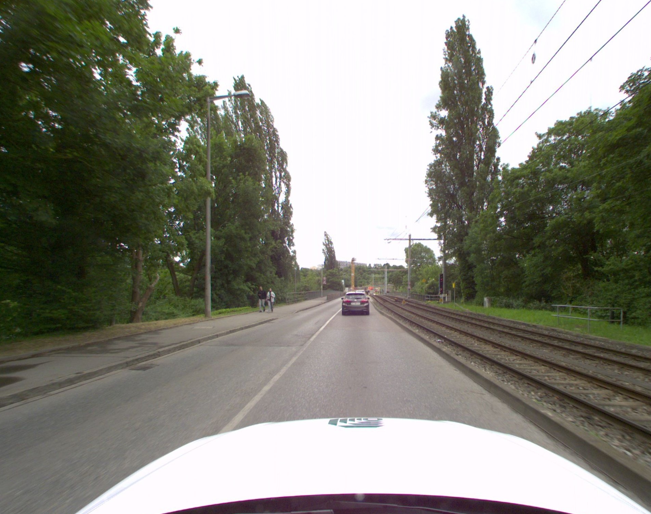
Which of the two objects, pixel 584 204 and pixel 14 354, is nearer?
pixel 14 354

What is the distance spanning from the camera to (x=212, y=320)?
1570 centimetres

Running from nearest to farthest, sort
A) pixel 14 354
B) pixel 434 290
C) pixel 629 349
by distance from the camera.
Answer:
1. pixel 14 354
2. pixel 629 349
3. pixel 434 290

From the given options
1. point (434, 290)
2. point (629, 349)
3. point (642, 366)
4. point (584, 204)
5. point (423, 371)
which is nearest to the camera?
point (423, 371)

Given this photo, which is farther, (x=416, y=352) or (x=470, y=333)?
(x=470, y=333)

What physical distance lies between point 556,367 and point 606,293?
45.6ft

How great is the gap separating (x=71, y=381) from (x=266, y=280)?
98.1 feet

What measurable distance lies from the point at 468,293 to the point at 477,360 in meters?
30.2

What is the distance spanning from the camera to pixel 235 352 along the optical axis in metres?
8.60

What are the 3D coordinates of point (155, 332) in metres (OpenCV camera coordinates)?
(-5.79, 2.61, 11.71)

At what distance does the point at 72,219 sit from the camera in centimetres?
998

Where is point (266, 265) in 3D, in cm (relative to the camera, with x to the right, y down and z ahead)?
(-645, 112, 3818)

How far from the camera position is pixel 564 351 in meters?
9.67

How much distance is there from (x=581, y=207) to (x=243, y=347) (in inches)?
807

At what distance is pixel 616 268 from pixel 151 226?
22.3 meters

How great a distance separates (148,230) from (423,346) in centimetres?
801

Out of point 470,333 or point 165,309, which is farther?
point 165,309

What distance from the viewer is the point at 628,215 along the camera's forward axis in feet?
50.7

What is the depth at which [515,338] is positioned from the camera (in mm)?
12093

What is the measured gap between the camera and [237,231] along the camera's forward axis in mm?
26355

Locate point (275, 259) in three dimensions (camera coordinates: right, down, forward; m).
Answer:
(-6.53, 0.55, 45.33)

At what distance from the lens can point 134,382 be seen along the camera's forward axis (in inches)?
234

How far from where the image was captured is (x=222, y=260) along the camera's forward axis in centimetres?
2784
